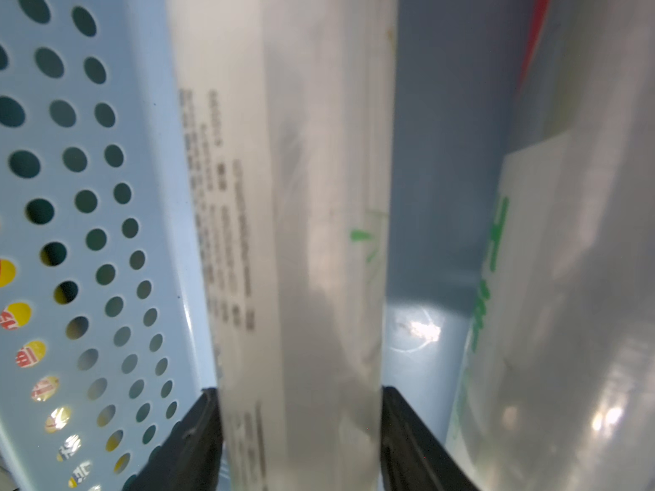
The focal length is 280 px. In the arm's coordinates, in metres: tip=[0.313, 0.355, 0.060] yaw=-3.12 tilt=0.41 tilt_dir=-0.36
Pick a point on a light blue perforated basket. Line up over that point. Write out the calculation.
Light blue perforated basket: at (114, 32)
Spot straight below the gripper: (337, 334)
Offset right in the image ≈ -0.085 m
Offset up in the image ≈ 0.115 m
Image right, in the arm's axes = (cos(yaw), sin(yaw)) = (cos(-3.12), sin(-3.12)) = (-1.000, -0.022)
Image up, in the arm's axes = (-sin(yaw), cos(yaw)) = (0.022, -1.000)
Move = offset right × image right + offset up × image up = -0.085 × (-1.000, -0.022) + 0.115 × (0.022, -1.000) = (0.088, -0.113) m
New position = tip + move = (0.313, 0.355) + (0.088, -0.113) = (0.401, 0.242) m
Length of the move = √(0.088² + (-0.113)²) = 0.143 m
Lined up already (within 0.02 m)? 0.143 ≥ 0.02, so no
